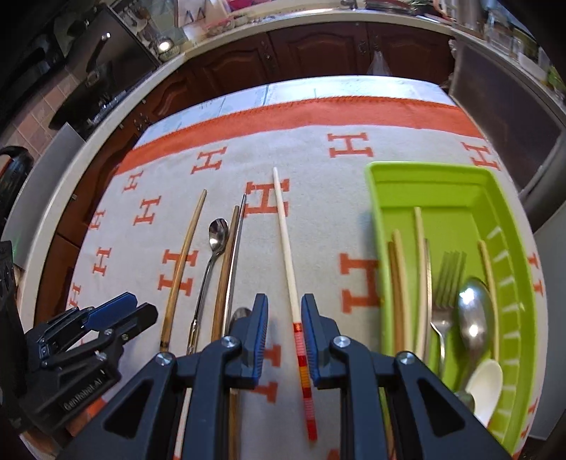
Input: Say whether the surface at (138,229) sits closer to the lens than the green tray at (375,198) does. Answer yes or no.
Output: No
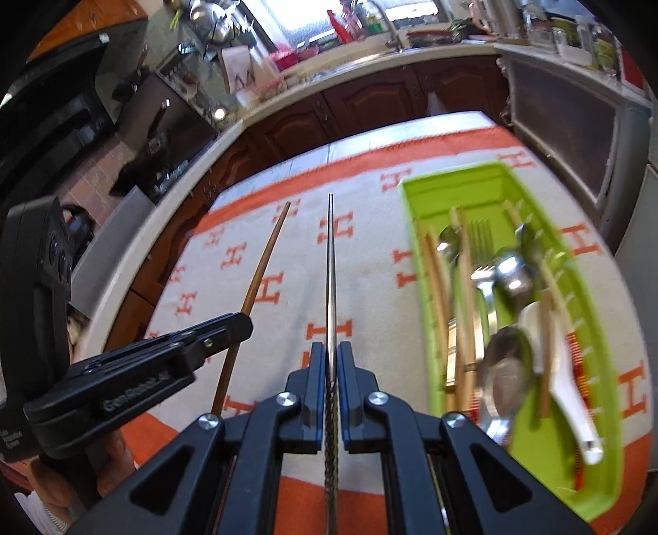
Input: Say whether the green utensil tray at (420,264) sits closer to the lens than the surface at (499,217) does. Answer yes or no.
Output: Yes
